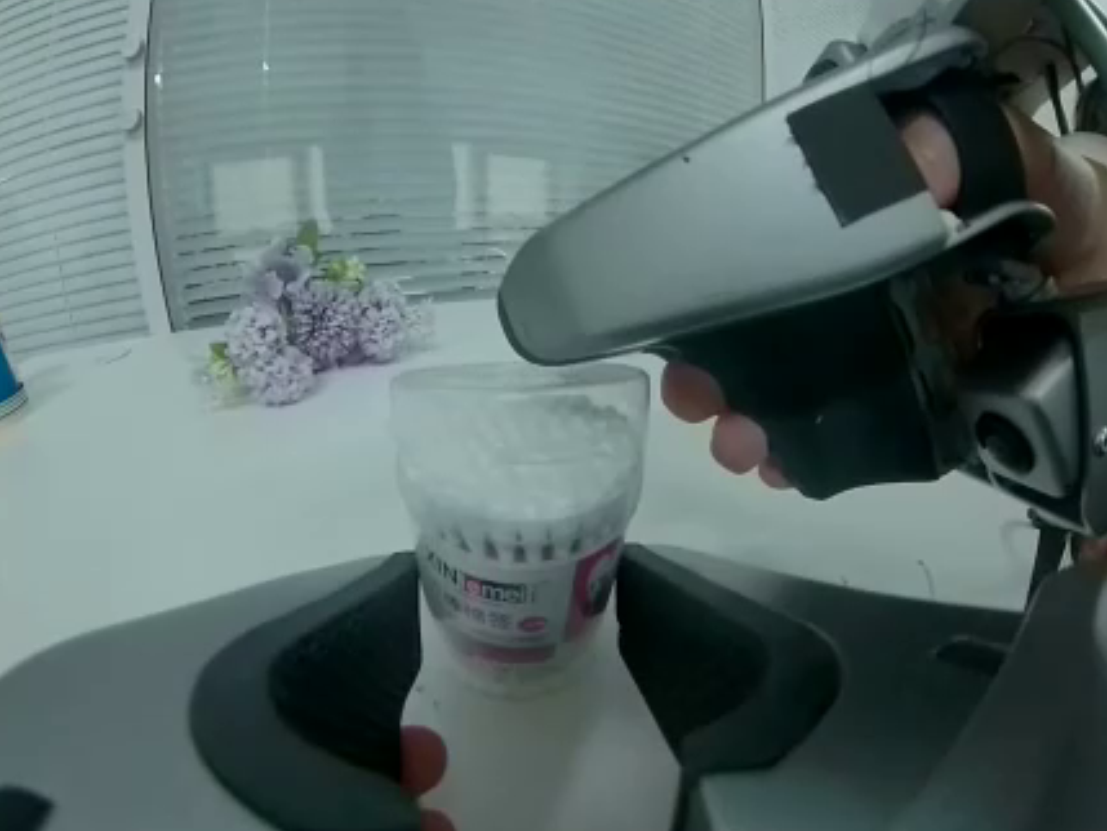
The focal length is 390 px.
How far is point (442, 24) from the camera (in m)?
0.420
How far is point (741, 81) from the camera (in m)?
0.598
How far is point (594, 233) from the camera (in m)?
0.062
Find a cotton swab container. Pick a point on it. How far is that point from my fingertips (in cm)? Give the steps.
Where the fingertips would meet: pixel (533, 547), depth: about 11.0 cm
Cotton swab container: pixel (517, 458), depth: about 6.8 cm
Forward = object depth - fingertip depth = 6.8 - 11.0 = -4.2 cm
Right of the fingertips: about -0.6 cm
Down from the fingertips: about -3.7 cm
Total distance = sqrt(forward^2 + right^2 + down^2) = sqrt((-4.2)^2 + (-0.6)^2 + (-3.7)^2) = 5.6 cm
